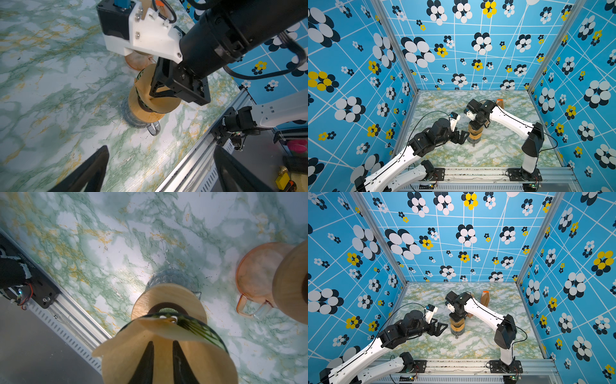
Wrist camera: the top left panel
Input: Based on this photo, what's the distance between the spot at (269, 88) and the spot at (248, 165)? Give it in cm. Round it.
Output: 39 cm
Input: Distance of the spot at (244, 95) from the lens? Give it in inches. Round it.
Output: 25 in
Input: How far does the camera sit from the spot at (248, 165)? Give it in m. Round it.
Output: 0.44 m
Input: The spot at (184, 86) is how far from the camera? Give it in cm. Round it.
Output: 12 cm
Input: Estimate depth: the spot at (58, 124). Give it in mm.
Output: 258 mm
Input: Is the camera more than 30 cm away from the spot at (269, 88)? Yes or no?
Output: yes
